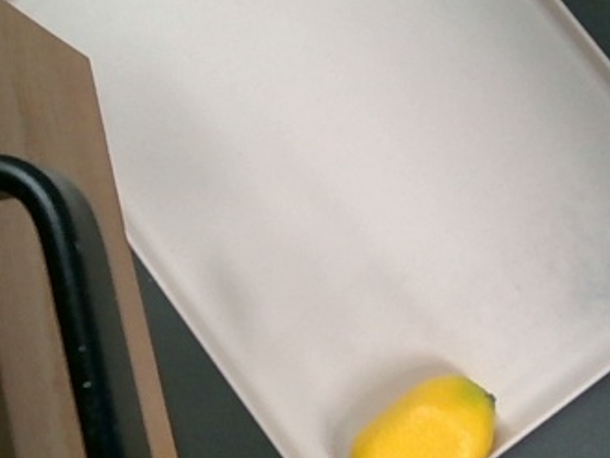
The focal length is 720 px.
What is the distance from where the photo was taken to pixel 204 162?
0.413 m

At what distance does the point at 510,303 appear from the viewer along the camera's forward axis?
0.381 m

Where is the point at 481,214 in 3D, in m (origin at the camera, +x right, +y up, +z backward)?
(0.097, 0.008, -0.387)

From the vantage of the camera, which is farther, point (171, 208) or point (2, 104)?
point (171, 208)

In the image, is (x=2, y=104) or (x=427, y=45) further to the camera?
(x=427, y=45)

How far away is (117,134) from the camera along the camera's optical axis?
42.2cm

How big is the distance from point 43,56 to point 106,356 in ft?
0.480

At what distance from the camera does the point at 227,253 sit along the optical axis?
0.408 meters

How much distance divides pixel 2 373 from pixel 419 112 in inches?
11.00

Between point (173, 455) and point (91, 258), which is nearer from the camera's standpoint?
point (91, 258)

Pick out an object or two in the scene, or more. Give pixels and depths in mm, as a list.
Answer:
- handle bar (101,377): 126 mm

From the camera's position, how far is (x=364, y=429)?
36.7 centimetres

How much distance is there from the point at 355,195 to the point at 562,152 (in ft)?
0.386

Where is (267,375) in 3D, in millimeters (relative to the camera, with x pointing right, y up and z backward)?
(-20, -81, -400)

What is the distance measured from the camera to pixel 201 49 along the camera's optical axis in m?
0.418

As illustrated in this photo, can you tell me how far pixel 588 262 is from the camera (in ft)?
1.232

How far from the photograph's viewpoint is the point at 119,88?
16.69 inches

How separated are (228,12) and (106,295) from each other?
12.33 inches
